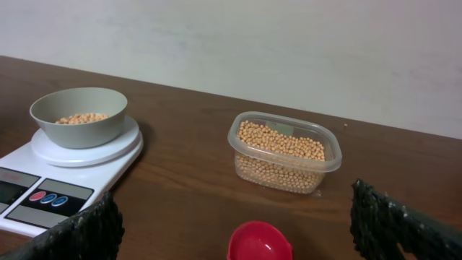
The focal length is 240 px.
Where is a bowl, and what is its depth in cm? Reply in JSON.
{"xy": [82, 100], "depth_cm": 37.3}
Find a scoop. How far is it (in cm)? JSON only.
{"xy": [258, 243], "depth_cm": 25.3}
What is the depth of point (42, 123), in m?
0.281
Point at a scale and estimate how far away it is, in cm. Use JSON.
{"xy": [56, 178], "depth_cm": 28.9}
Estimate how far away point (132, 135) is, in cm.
36.0
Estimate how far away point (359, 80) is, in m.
0.554
